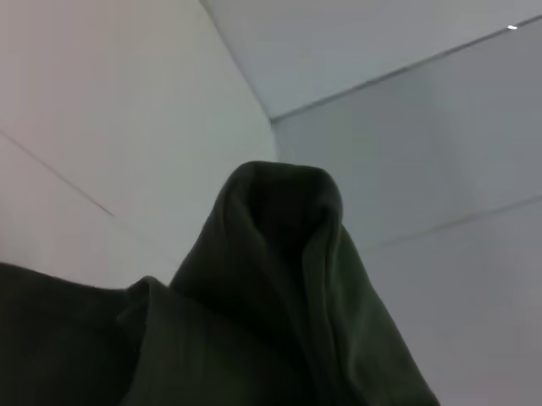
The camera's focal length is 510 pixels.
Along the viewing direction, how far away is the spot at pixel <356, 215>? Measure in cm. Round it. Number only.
101
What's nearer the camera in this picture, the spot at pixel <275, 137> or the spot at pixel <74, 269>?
spot at pixel <74, 269>
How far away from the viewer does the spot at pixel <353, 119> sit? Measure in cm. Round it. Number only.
111
